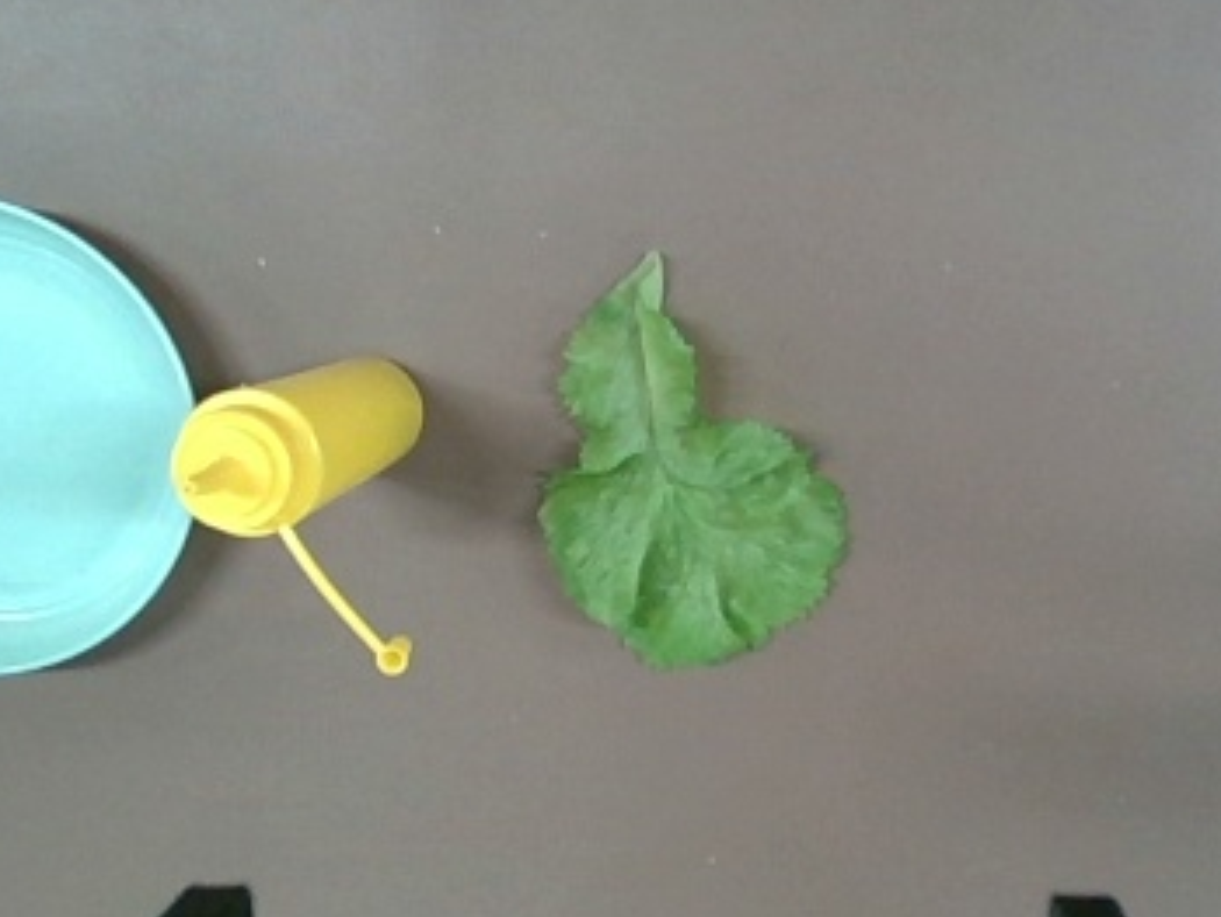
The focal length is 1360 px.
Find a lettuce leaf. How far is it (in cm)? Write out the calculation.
Position in the image: (682, 507)
Endpoints: (563, 358), (774, 636)
Size in the image = √((774 − 563)² + (636 − 358)²) = 349 px
True size ≈ 14.6 cm
Depth = focal length × true size ÷ size in the image = 1360 × 14.6 ÷ 349 = 56.9 cm
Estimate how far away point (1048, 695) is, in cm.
57.9
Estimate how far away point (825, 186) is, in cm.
54.6
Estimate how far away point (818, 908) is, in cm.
59.6
